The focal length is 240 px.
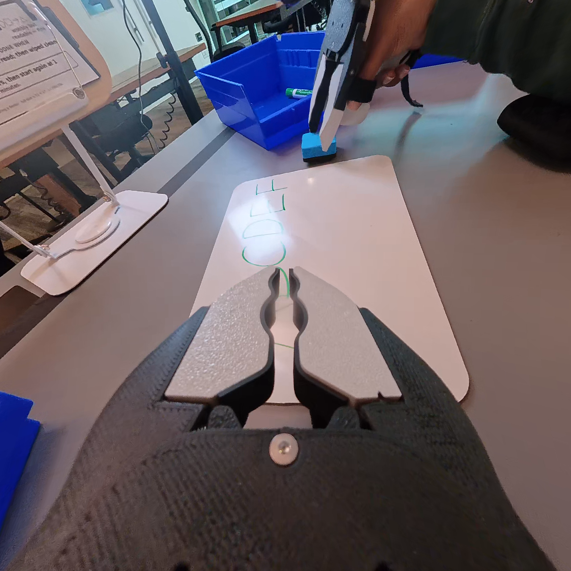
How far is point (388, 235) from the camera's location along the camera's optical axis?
0.808ft

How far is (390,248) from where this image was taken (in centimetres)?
23.5

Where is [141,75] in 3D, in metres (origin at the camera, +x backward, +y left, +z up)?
(-1.475, 0.887, 1.292)

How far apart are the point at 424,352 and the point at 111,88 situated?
0.502 meters

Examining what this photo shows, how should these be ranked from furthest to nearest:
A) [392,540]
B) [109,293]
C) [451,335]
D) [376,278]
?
[109,293] → [376,278] → [451,335] → [392,540]

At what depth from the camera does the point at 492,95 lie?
356 mm

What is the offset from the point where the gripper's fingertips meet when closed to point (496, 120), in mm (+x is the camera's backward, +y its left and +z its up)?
(-172, -279, 209)

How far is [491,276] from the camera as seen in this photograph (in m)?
0.193

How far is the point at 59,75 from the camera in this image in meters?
0.294

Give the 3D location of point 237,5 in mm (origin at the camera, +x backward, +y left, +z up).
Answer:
(-4413, 890, 5163)

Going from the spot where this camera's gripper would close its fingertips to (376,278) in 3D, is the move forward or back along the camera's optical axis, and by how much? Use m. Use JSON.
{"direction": "forward", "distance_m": 0.075}

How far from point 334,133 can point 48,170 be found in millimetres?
1634

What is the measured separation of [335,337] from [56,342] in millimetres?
344

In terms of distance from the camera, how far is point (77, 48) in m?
0.307

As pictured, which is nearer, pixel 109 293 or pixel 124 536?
pixel 124 536

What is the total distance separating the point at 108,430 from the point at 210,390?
0.023m

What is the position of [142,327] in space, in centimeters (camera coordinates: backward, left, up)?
(-25.5, 15.2, -4.5)

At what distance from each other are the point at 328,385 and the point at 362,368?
0.012 m

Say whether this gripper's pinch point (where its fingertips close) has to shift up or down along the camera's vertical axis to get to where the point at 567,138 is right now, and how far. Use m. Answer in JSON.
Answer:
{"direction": "up", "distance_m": 0.135}

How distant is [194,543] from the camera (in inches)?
1.51

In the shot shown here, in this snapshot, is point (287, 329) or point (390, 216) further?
point (390, 216)

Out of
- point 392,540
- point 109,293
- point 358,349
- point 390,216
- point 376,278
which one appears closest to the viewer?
point 392,540

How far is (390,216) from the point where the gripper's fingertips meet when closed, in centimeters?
17.6

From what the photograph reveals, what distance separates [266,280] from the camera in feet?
0.367

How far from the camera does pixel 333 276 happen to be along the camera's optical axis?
23.2cm

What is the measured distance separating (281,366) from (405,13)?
1.212 ft
